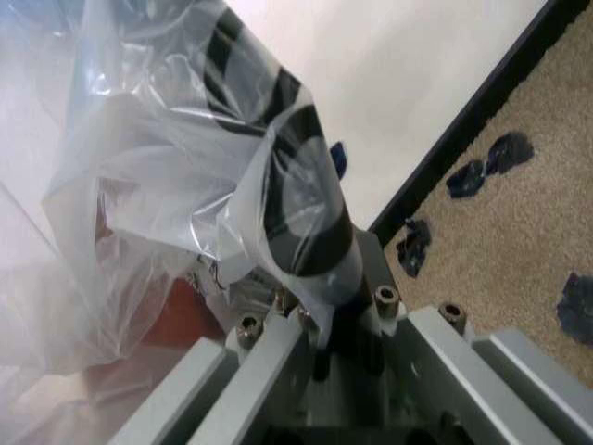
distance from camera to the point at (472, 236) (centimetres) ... 44.5
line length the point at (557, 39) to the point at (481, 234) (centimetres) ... 23.3
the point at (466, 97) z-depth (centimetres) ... 45.6
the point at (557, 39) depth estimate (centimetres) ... 42.7
